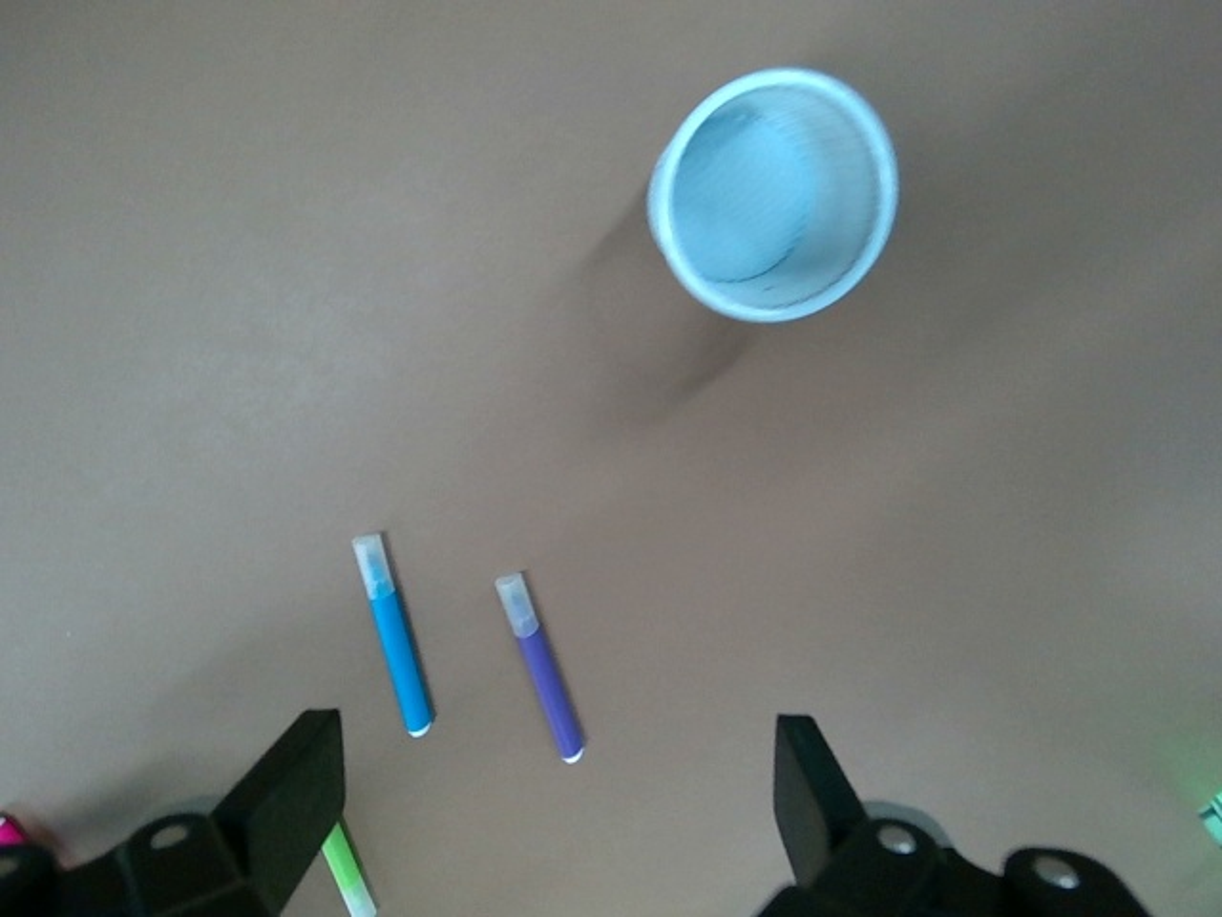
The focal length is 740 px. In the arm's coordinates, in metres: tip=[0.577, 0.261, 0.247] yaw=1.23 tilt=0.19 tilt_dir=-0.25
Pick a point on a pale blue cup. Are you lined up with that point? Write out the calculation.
Pale blue cup: at (774, 186)
Going straight down, the gripper lands at: (583, 434)
Error right in the picture ≈ 0.096 m
Error up in the picture ≈ 0.126 m
Picture right, in the arm's axes = (cos(yaw), sin(yaw)) = (cos(1.23), sin(1.23)) = (0.334, 0.942)
Picture up, in the arm's axes = (-sin(yaw), cos(yaw)) = (-0.942, 0.334)
Move = error right · picture right + error up · picture up = 0.096 · (0.334, 0.942) + 0.126 · (-0.942, 0.334) = (-0.087, 0.133) m
Target = tip + move = (0.577, 0.261) + (-0.087, 0.133) = (0.490, 0.394) m
Distance to move = √((-0.087)² + 0.133²) = 0.159 m
Lined up (within 0.02 m)? 0.159 ≥ 0.02, so no
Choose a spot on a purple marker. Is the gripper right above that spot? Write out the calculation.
Purple marker: at (510, 587)
Going straight down, the gripper lands at: (583, 434)
Error right in the picture ≈ -0.043 m
Error up in the picture ≈ -0.088 m
Picture right, in the arm's axes = (cos(yaw), sin(yaw)) = (cos(1.23), sin(1.23)) = (0.334, 0.942)
Picture up, in the arm's axes = (-sin(yaw), cos(yaw)) = (-0.942, 0.334)
Move = error right · picture right + error up · picture up = -0.043 · (0.334, 0.942) + (-0.088) · (-0.942, 0.334) = (0.069, -0.070) m
Target = tip + move = (0.577, 0.261) + (0.069, -0.070) = (0.646, 0.191) m
Distance to move = √(0.069² + (-0.070)²) = 0.098 m
Lined up (within 0.02 m)? 0.098 ≥ 0.02, so no
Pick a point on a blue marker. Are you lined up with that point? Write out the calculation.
Blue marker: at (371, 553)
Going straight down, the gripper lands at: (583, 434)
Error right in the picture ≈ -0.120 m
Error up in the picture ≈ -0.066 m
Picture right, in the arm's axes = (cos(yaw), sin(yaw)) = (cos(1.23), sin(1.23)) = (0.334, 0.942)
Picture up, in the arm's axes = (-sin(yaw), cos(yaw)) = (-0.942, 0.334)
Move = error right · picture right + error up · picture up = -0.120 · (0.334, 0.942) + (-0.066) · (-0.942, 0.334) = (0.022, -0.135) m
Target = tip + move = (0.577, 0.261) + (0.022, -0.135) = (0.599, 0.126) m
Distance to move = √(0.022² + (-0.135)²) = 0.137 m
Lined up (within 0.02 m)? 0.137 ≥ 0.02, so no
